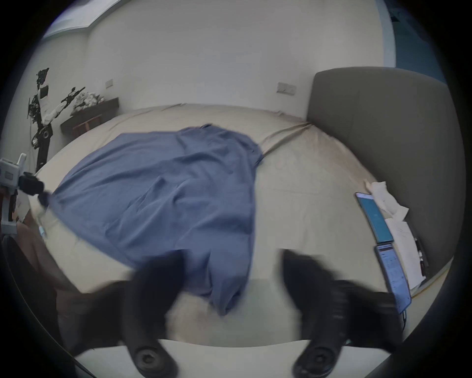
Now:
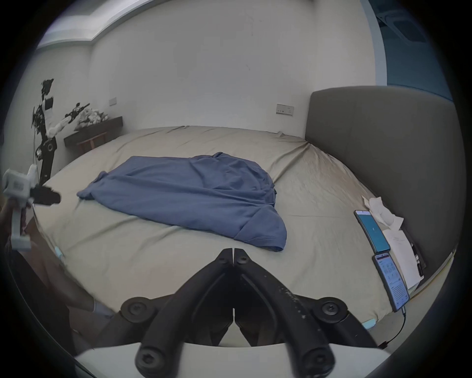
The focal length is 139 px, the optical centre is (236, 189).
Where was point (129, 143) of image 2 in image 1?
[122, 122]
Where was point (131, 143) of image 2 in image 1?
[124, 121]
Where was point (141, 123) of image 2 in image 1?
[137, 103]
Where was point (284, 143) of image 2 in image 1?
[283, 121]
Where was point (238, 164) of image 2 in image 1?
[225, 135]
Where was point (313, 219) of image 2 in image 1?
[306, 197]
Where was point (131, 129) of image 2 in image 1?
[126, 109]
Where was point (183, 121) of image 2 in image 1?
[179, 99]
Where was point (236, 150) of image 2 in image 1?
[229, 124]
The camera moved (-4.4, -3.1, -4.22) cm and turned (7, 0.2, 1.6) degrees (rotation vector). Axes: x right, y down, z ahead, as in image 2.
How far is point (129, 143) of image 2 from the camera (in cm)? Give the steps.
In image 1: (122, 122)
Lens distortion: too large to triangulate
Depth by eye ~ 84.4 cm
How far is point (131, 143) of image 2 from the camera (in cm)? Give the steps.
In image 1: (124, 121)
Lens distortion: too large to triangulate
Depth by eye ~ 85.0 cm
